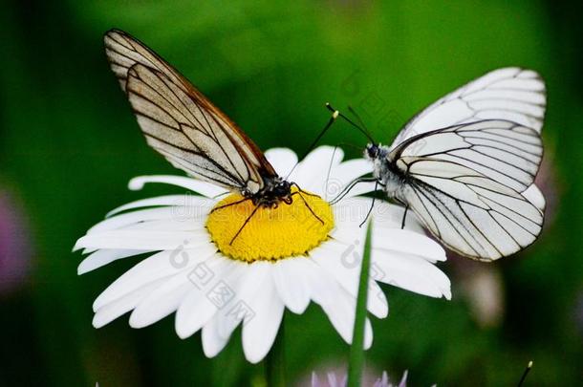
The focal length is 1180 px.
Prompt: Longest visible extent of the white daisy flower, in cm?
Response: 4.9

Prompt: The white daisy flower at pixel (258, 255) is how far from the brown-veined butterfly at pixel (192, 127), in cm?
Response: 2.6

